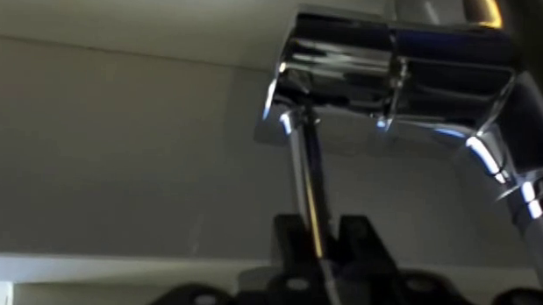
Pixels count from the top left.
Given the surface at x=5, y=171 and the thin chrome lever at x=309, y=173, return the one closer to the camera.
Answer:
The thin chrome lever at x=309, y=173.
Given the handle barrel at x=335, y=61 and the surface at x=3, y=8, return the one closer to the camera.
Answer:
The handle barrel at x=335, y=61.
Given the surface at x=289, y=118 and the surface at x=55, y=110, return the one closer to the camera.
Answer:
The surface at x=289, y=118.
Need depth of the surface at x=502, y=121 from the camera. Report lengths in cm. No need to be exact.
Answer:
23 cm.
